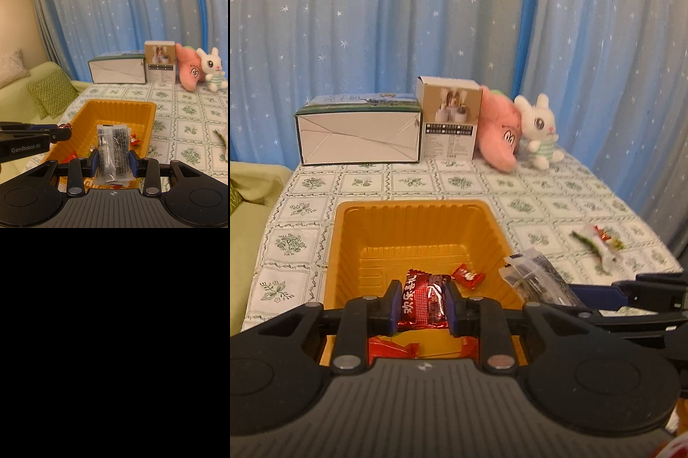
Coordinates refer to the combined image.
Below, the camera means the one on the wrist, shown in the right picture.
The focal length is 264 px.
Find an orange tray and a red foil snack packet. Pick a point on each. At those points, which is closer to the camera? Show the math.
Orange tray: pixel (410, 211), depth ≈ 36.7 cm
Red foil snack packet: pixel (423, 303), depth ≈ 14.1 cm
Depths: 14.1 < 36.7
Closer: red foil snack packet
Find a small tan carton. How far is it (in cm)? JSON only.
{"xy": [449, 119], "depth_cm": 56.1}
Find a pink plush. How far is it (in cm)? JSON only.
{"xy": [502, 126], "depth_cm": 59.8}
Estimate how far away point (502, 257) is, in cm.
30.9
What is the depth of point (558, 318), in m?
0.081
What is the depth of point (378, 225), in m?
0.368
